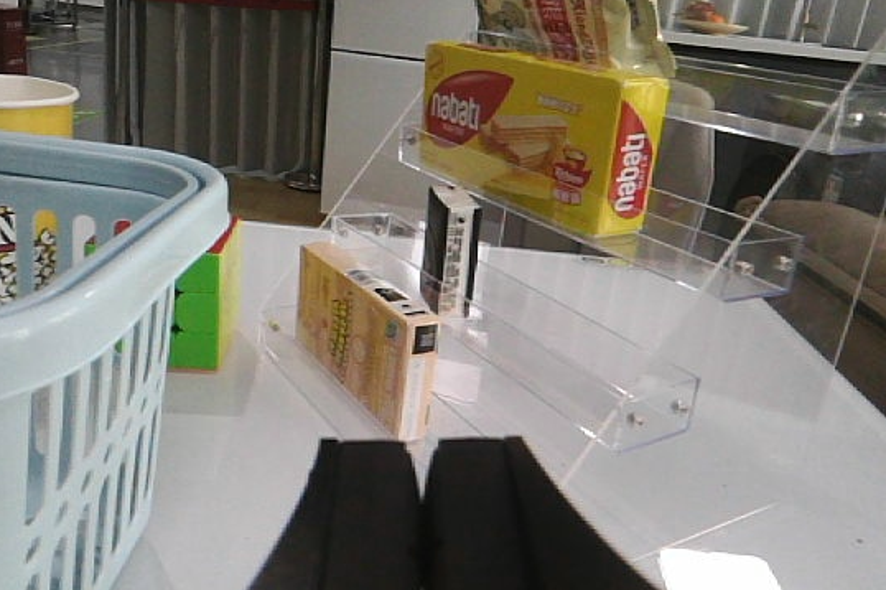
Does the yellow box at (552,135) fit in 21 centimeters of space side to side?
yes
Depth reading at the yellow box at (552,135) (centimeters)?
48.3 centimeters
